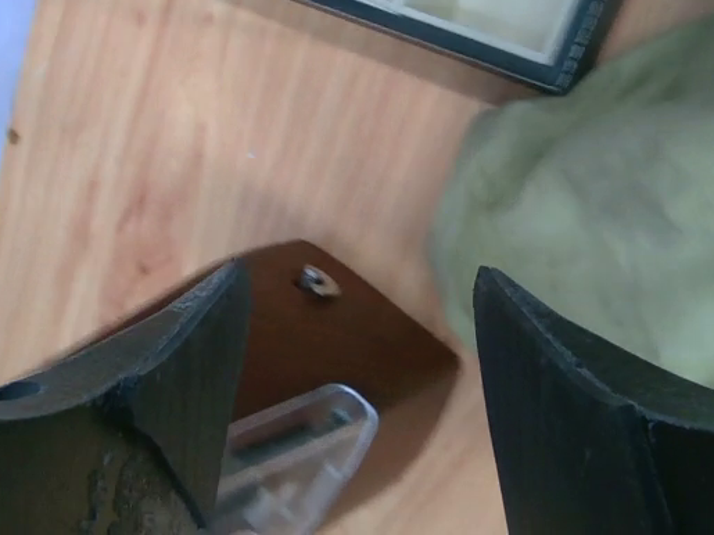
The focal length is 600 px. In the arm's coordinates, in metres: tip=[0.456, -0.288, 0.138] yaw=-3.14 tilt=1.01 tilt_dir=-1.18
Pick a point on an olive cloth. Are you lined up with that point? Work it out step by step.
Olive cloth: at (704, 201)
Going straight down, the gripper lands at: (504, 255)
Error right in the image ~ 0.072 m
Error up in the image ~ 0.023 m
Image right, in the arm's axes = (cos(yaw), sin(yaw)) = (cos(-3.14), sin(-3.14)) = (-1.000, -0.002)
Image up, in the arm's axes = (-sin(yaw), cos(yaw)) = (0.002, -1.000)
Move = error right * image right + error up * image up = 0.072 * (-1.000, -0.002) + 0.023 * (0.002, -1.000) = (-0.072, -0.023) m
Target = tip + move = (0.456, -0.288) + (-0.072, -0.023) = (0.384, -0.311) m
Length of the move = sqrt((-0.072)**2 + (-0.023)**2) = 0.076 m
Lined up (within 0.02 m)? 0.076 >= 0.02, so no
